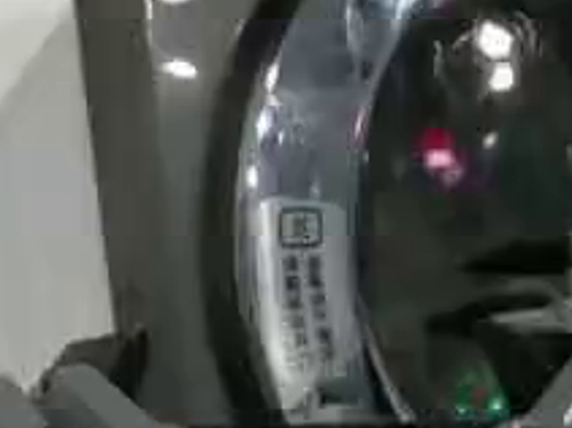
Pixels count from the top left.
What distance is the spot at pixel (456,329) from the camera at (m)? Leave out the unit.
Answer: 0.572
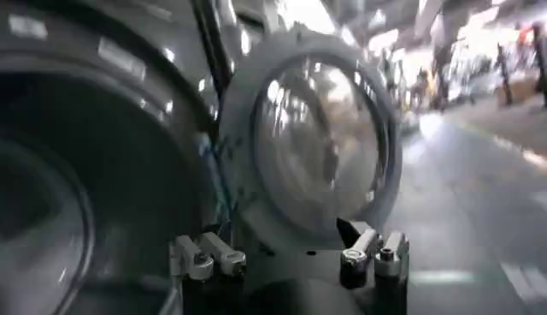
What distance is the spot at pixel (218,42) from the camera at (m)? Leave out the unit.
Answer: 0.652
